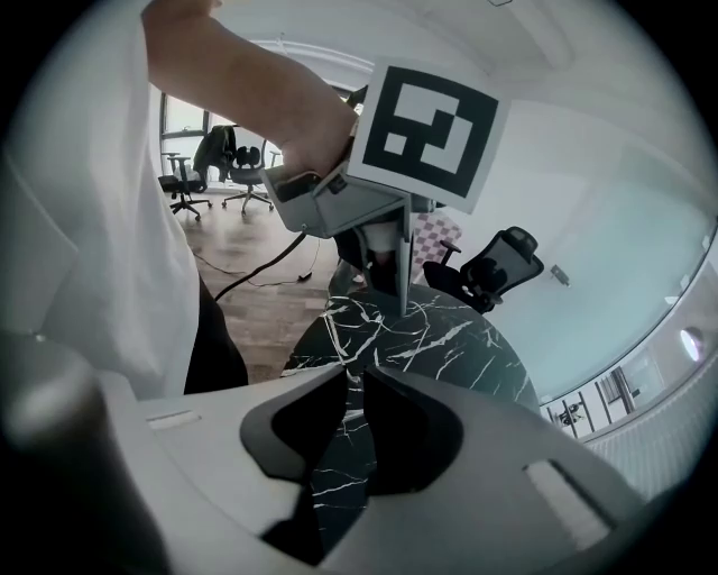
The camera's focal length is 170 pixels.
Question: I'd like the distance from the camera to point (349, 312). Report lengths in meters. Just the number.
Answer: 0.400

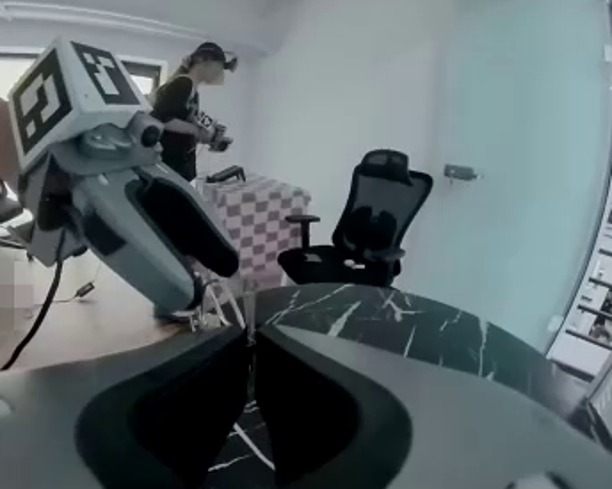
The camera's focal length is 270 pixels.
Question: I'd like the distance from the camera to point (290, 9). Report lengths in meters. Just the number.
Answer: 2.151

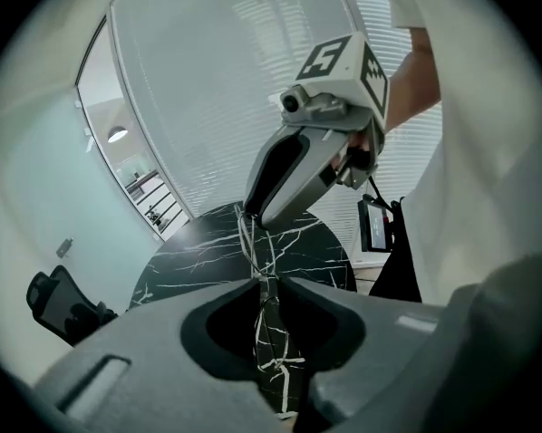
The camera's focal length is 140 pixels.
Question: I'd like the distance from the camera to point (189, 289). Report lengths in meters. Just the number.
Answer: 0.363

